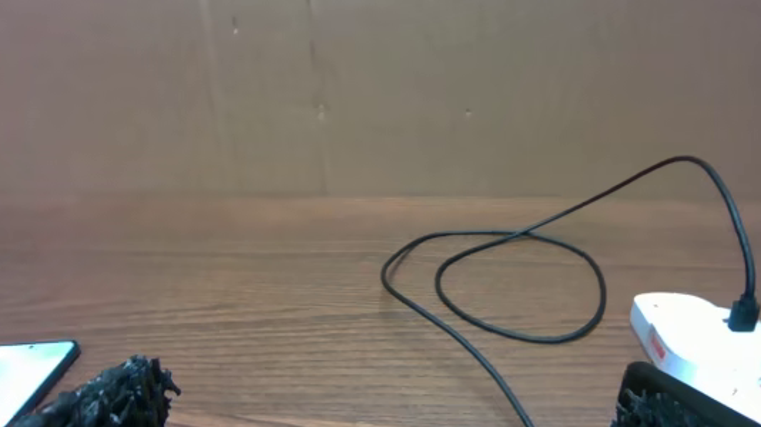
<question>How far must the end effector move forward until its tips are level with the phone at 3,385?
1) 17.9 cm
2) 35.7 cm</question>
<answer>1)</answer>
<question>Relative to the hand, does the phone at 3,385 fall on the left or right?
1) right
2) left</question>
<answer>2)</answer>
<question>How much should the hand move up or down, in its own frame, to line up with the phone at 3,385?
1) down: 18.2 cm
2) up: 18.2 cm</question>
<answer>1)</answer>
